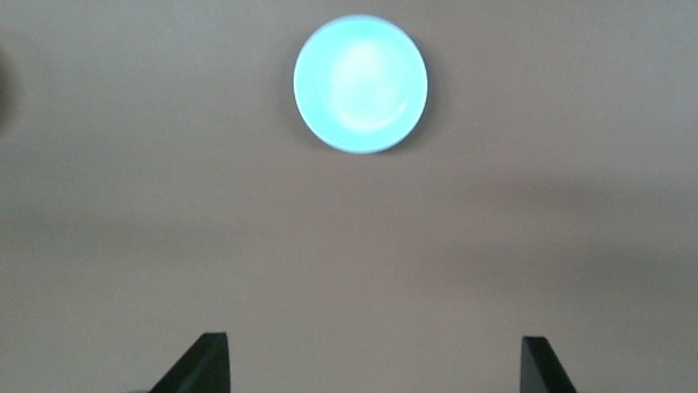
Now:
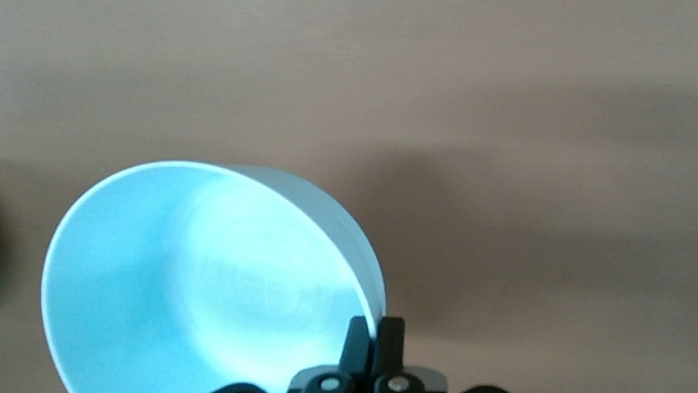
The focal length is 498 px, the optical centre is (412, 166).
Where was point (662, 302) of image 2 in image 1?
[432, 122]
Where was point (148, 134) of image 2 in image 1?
[121, 19]
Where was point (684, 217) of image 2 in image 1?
[440, 70]
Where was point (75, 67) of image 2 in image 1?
out of view
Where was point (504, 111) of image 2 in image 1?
[339, 7]
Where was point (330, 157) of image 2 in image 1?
[238, 34]
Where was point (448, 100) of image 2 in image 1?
[307, 0]
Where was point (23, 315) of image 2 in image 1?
[19, 147]
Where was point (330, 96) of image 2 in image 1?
out of view
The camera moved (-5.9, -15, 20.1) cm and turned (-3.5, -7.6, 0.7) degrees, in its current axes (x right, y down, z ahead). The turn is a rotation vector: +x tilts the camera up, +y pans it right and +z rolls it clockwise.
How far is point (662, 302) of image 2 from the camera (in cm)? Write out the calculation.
In image 1: (432, 122)
Lens distortion: small
Without the rotation = (432, 122) rotated by (3.5, 7.6, -0.7) degrees = (499, 90)
Shift in y = 90 − 302 = -212 px
Pixels from centre = 90 − 166 = -76 px
Depth = (focal length × move down − pixels from centre × move ahead) ÷ shift = (498 × (-15) − (-76) × 20.1) ÷ (-212) = (-7470 − (-1527.6)) ÷ (-212) = -5942.4 ÷ (-212) = 28.0 cm
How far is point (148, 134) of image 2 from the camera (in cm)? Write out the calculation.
In image 1: (121, 19)
Lens distortion: small
Without the rotation = (121, 19) rotated by (3.5, 7.6, -0.7) degrees = (197, -1)
Shift in y = -1 − 134 = -135 px
Pixels from centre = -1 − 166 = -167 px
Depth = (focal length × move down − pixels from centre × move ahead) ÷ shift = (498 × (-15) − (-167) × 20.1) ÷ (-135) = (-7470 − (-3356.7)) ÷ (-135) = -4113.3 ÷ (-135) = 30.5 cm
